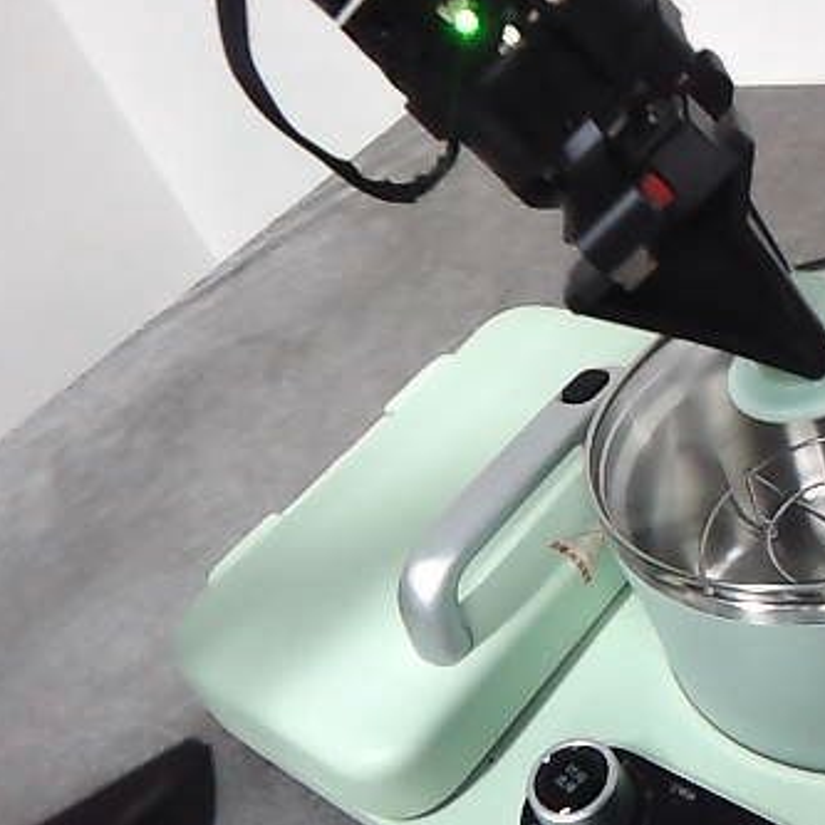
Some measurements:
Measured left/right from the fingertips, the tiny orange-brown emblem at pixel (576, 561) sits 0.6 cm to the right.
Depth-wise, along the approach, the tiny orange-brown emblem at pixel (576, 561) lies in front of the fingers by 29.3 cm.
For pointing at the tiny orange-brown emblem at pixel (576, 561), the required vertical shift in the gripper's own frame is down.
